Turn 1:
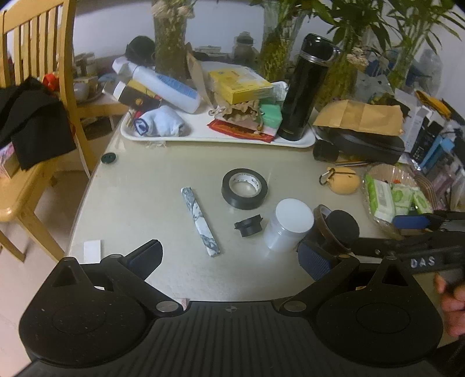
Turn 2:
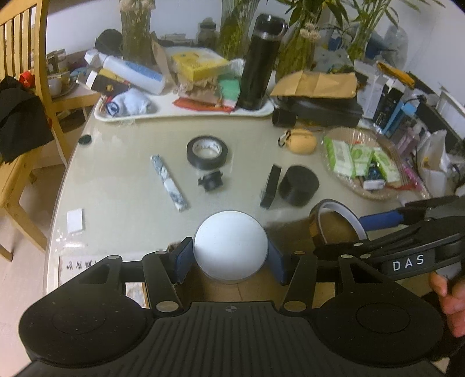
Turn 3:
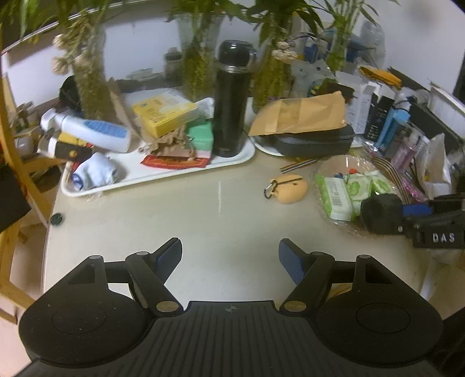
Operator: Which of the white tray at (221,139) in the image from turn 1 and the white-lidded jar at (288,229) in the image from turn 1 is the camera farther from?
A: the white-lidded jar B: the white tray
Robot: B
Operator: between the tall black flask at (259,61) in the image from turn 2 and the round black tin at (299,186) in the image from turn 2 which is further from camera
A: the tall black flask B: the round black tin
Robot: A
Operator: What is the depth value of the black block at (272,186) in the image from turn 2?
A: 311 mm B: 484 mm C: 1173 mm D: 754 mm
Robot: A
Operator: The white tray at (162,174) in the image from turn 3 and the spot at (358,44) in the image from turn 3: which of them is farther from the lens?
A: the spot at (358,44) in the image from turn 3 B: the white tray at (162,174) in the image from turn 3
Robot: A
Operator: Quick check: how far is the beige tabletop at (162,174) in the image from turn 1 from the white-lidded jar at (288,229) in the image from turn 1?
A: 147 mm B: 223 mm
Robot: B
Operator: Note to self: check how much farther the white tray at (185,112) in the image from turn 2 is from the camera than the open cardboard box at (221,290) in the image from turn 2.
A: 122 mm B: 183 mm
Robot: B
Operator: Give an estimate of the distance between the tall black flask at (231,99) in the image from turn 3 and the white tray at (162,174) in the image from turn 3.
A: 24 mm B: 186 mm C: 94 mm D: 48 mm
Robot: B
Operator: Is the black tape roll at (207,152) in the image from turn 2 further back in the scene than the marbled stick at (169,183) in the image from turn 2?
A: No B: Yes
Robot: B
